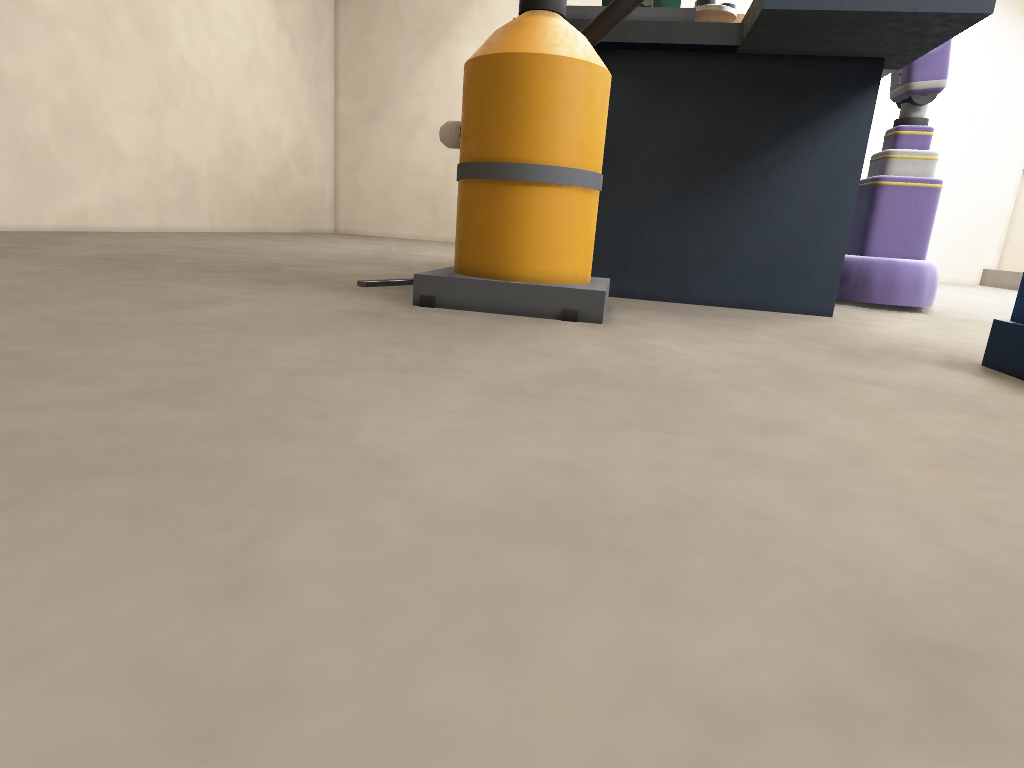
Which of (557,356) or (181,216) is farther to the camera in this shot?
(181,216)

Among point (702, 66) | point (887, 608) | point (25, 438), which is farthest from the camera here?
point (702, 66)

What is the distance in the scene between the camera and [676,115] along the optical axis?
1972mm

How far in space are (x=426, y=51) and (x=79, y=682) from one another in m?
6.676

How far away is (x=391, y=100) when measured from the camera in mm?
6172

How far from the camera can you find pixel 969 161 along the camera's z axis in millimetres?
5418

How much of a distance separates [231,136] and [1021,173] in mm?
6633

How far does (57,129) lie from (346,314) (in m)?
3.117

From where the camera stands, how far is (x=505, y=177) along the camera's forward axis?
1.479m

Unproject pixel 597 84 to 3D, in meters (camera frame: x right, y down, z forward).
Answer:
(0.206, -0.721, 1.483)

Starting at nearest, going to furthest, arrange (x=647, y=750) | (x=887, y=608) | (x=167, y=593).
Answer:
(x=647, y=750) < (x=167, y=593) < (x=887, y=608)

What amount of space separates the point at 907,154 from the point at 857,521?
8.228ft

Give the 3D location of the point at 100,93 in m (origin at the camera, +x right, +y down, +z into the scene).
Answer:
(-2.376, -1.678, 3.558)

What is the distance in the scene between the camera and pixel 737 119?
6.377 ft

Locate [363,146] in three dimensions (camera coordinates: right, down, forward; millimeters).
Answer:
(-1525, -2439, 6328)

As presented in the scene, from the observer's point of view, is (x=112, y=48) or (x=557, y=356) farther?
(x=112, y=48)

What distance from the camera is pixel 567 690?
0.298 meters

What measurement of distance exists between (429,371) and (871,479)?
57.0 centimetres

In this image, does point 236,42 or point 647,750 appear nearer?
point 647,750

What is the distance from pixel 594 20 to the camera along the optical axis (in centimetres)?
166.5

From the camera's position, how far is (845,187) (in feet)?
6.347

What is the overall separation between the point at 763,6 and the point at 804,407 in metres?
1.196

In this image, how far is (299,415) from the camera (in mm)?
666
